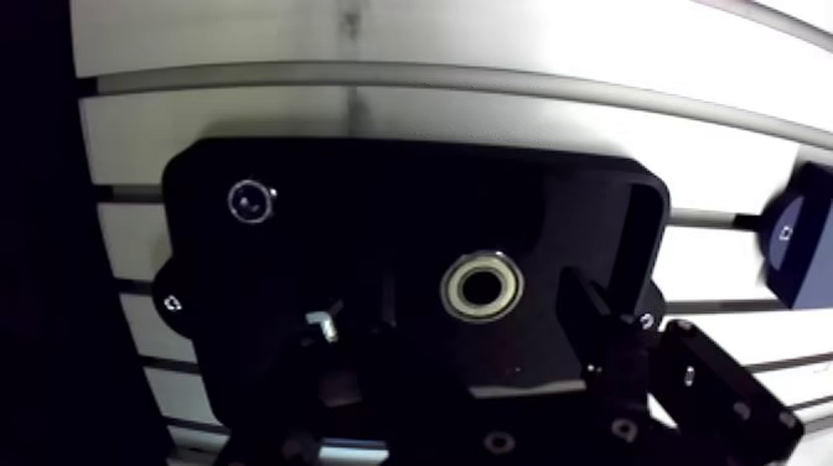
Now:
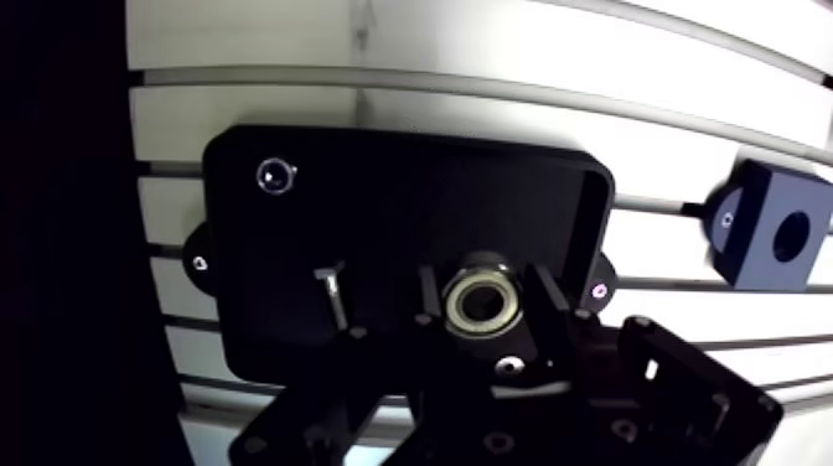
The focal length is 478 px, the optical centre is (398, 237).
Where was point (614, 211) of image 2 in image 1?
[666, 229]
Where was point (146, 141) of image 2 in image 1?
[103, 162]
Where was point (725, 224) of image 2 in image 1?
[784, 238]
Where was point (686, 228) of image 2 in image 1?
[738, 243]
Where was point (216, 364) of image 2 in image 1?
[201, 409]
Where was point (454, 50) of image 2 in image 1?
[468, 37]
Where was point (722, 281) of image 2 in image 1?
[777, 301]
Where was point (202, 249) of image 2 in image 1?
[173, 288]
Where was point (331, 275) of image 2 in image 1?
[327, 319]
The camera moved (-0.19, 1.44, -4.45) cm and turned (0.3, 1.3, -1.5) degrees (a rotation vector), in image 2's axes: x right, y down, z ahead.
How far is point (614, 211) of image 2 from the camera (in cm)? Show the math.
Match in image 1: (666, 229)
Lens distortion: too large to triangulate
Depth ≈ 24.1 cm
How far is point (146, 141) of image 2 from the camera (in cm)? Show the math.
Match in image 1: (103, 162)
Lens distortion: too large to triangulate
Depth ≈ 22.4 cm
